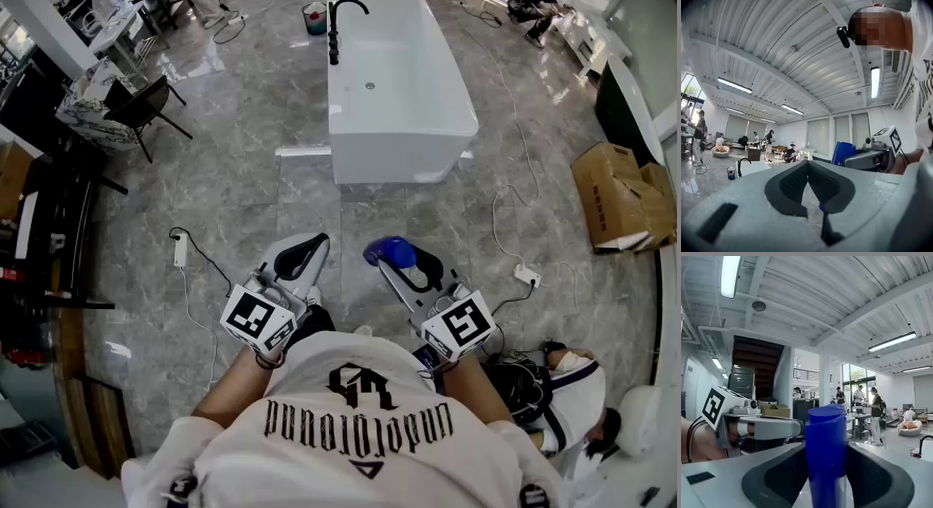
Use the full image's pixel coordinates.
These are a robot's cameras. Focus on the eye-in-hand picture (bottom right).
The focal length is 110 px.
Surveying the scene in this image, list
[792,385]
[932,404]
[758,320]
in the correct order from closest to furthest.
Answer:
[758,320] < [792,385] < [932,404]

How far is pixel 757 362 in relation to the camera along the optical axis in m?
3.469

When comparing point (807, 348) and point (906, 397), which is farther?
point (906, 397)

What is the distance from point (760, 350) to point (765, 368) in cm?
63.7

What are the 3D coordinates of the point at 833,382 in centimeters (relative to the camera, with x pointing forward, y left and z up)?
(562.7, -134.4, -1.6)

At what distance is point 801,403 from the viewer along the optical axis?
3049mm

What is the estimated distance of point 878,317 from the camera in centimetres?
188.4

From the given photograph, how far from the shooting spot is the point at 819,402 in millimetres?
3181

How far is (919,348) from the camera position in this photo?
8.524ft

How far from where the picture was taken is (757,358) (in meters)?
3.309

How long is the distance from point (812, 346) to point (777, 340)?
0.918 m

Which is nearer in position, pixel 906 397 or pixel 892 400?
pixel 906 397

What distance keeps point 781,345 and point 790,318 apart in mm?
1037

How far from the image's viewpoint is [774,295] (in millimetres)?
1704

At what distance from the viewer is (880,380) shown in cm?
557.5

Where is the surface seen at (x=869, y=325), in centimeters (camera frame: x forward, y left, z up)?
(219.5, -136.4, 130.5)

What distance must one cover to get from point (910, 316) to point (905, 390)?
469.4 cm

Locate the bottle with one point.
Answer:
(827, 469)
